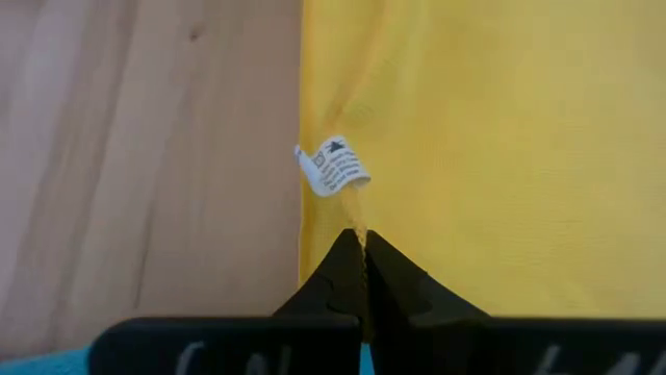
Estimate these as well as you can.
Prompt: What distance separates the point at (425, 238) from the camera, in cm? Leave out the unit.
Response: 14.8

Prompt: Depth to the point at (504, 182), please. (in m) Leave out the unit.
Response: 0.155

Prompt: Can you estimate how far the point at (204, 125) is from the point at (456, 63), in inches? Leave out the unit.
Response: 5.0

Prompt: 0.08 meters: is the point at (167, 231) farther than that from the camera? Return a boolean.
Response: true

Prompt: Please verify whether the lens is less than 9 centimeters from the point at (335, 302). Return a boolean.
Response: true

